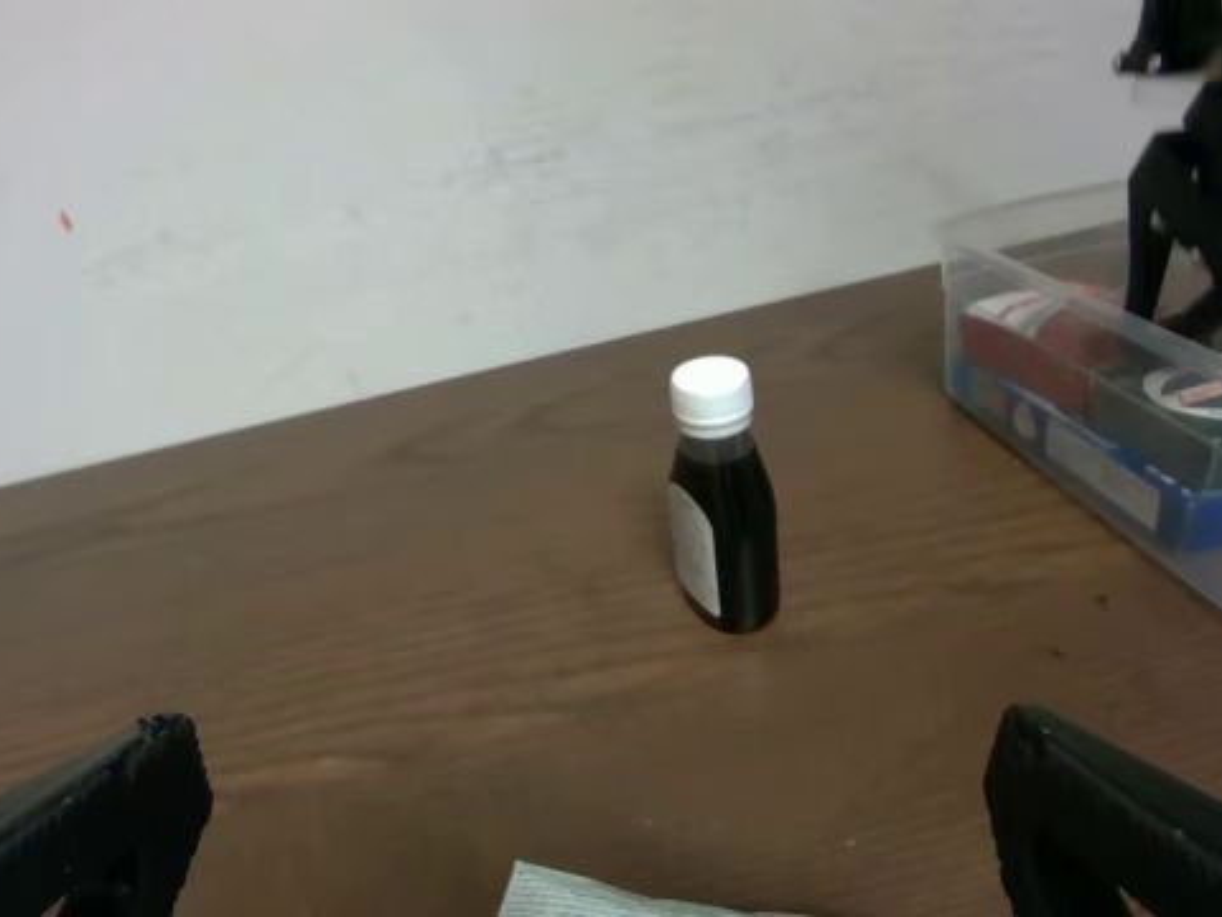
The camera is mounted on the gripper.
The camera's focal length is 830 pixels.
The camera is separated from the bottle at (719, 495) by 31.3 cm.
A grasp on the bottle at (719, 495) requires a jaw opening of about 4.0 cm.
